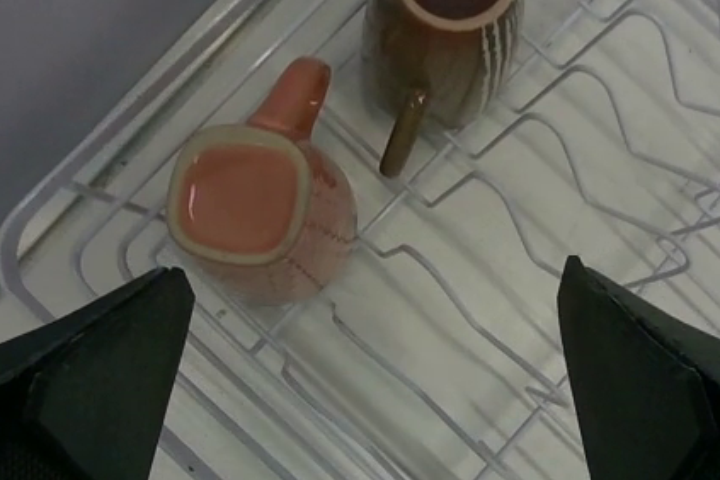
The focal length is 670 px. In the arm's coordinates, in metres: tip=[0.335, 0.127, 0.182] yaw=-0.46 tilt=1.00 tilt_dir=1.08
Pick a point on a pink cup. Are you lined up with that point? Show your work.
Pink cup: pixel (259, 201)
Going straight down, the gripper lands at: (364, 313)
Gap right in the picture ≈ -0.033 m
Gap up in the picture ≈ 0.034 m
Picture right, in the arm's axes = (cos(yaw), sin(yaw)) = (cos(-0.46), sin(-0.46)) = (0.896, -0.444)
Picture up, in the arm's axes = (-sin(yaw), cos(yaw)) = (0.444, 0.896)
Move = gap right * picture right + gap up * picture up = -0.033 * (0.896, -0.444) + 0.034 * (0.444, 0.896) = (-0.014, 0.045) m
Goal = tip + move = (0.335, 0.127) + (-0.014, 0.045) = (0.321, 0.172) m
Distance to move = sqrt((-0.014)^2 + 0.045^2) = 0.047 m
Lined up (within 0.02 m)? 0.047 >= 0.02, so no
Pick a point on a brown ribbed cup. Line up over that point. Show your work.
Brown ribbed cup: pixel (445, 9)
Going straight down, the gripper lands at: (364, 313)
Gap right in the picture ≈ 0.025 m
Gap up in the picture ≈ 0.100 m
Picture right, in the arm's axes = (cos(yaw), sin(yaw)) = (cos(-0.46), sin(-0.46)) = (0.896, -0.444)
Picture up, in the arm's axes = (-sin(yaw), cos(yaw)) = (0.444, 0.896)
Move = gap right * picture right + gap up * picture up = 0.025 * (0.896, -0.444) + 0.100 * (0.444, 0.896) = (0.067, 0.079) m
Goal = tip + move = (0.335, 0.127) + (0.067, 0.079) = (0.402, 0.206) m
Distance to move = sqrt(0.067^2 + 0.079^2) = 0.104 m
Lined up before the move (within 0.02 m)? 0.104 >= 0.02, so no
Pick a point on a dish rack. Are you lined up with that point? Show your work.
Dish rack: pixel (712, 128)
Going straight down, the gripper lands at: (364, 313)
Gap right in the picture ≈ 0.174 m
Gap up in the picture ≈ 0.091 m
Picture right, in the arm's axes = (cos(yaw), sin(yaw)) = (cos(-0.46), sin(-0.46)) = (0.896, -0.444)
Picture up, in the arm's axes = (-sin(yaw), cos(yaw)) = (0.444, 0.896)
Move = gap right * picture right + gap up * picture up = 0.174 * (0.896, -0.444) + 0.091 * (0.444, 0.896) = (0.196, 0.004) m
Goal = tip + move = (0.335, 0.127) + (0.196, 0.004) = (0.531, 0.131) m
Distance to move = sqrt(0.196^2 + 0.004^2) = 0.196 m
Lined up (within 0.02 m)? 0.196 >= 0.02, so no
